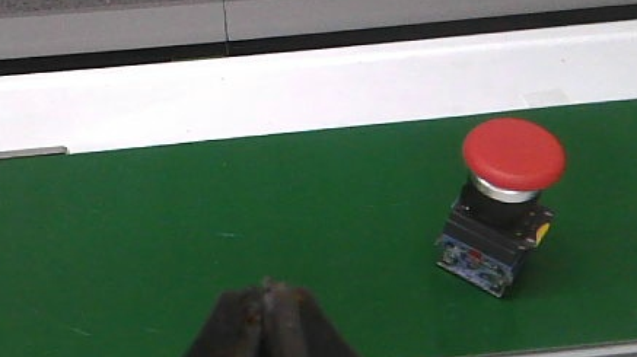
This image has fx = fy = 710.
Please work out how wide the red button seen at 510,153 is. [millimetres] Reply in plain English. Side to side, the width of the red button seen at 510,153 is about 38mm.
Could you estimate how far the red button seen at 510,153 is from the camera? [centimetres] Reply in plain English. Measured from the camera, the red button seen at 510,153 is 29cm away.
